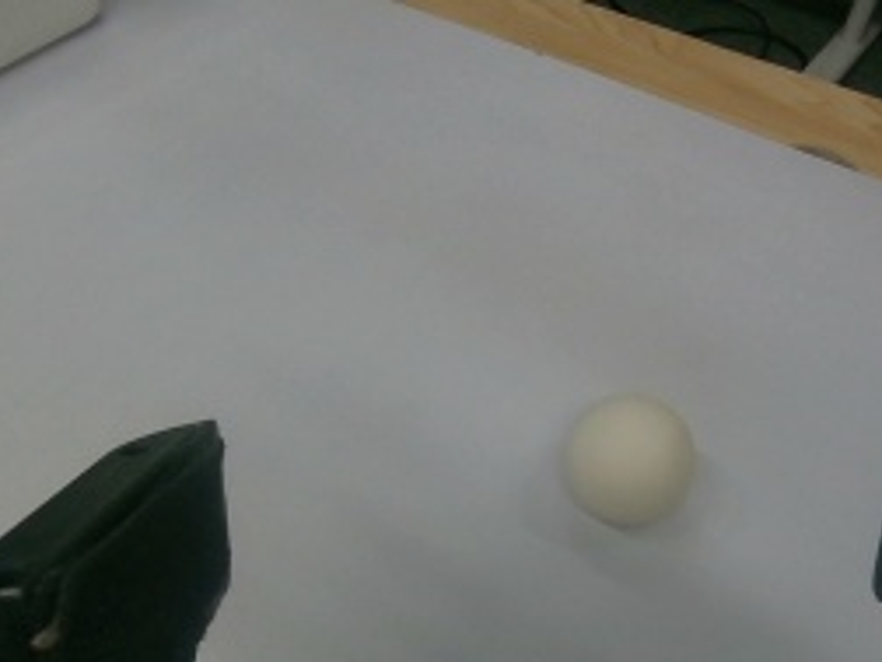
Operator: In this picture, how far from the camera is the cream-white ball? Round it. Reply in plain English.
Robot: Estimated at 22 cm.
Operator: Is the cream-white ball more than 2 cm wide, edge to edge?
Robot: Yes.
